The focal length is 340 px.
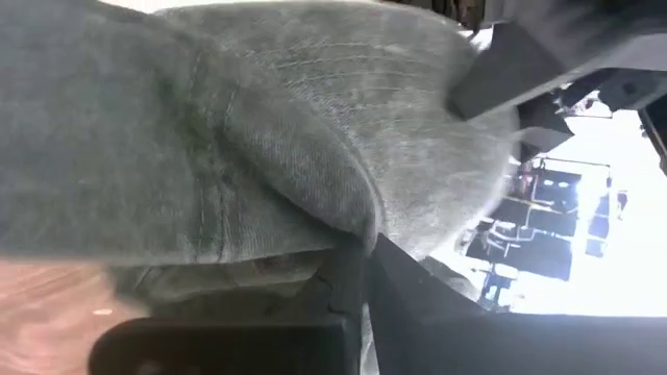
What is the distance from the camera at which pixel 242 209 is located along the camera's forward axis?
0.11 m

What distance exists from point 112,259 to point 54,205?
25mm

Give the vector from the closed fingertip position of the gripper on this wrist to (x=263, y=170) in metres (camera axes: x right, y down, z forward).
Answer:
(-0.033, -0.025, 0.002)

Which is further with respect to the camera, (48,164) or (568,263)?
(568,263)

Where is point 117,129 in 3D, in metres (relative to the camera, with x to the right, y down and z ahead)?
(-0.072, -0.020, 0.112)

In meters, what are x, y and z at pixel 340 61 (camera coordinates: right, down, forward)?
(0.003, -0.047, 0.125)

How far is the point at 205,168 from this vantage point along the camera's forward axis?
0.375 ft

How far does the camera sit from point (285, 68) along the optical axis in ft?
0.40

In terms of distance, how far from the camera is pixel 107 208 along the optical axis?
0.365 ft

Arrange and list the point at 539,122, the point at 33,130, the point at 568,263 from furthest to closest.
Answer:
1. the point at 568,263
2. the point at 539,122
3. the point at 33,130

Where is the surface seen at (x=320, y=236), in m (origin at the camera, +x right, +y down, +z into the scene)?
(-0.004, 0.016, 0.114)

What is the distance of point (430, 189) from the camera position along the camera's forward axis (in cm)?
13.9

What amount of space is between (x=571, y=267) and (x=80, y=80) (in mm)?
4232

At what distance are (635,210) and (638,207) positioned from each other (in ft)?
0.14

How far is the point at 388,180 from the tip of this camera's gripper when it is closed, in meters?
0.03

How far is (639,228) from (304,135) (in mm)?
4311

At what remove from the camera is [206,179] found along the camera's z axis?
0.375 feet

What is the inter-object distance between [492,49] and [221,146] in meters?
0.10

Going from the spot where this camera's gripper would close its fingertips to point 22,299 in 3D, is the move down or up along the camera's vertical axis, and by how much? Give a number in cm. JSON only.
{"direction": "down", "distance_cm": 3.5}

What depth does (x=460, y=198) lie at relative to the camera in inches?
5.77

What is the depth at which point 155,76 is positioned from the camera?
0.11m

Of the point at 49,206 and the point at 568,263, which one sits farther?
the point at 568,263

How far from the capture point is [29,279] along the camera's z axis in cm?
16.0

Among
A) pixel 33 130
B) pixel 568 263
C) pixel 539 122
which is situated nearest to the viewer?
pixel 33 130

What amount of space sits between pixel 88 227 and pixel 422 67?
0.13 m

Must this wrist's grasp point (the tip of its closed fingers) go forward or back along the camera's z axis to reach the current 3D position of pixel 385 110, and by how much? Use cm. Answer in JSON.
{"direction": "forward", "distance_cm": 2.1}

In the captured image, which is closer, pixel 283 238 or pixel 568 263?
pixel 283 238
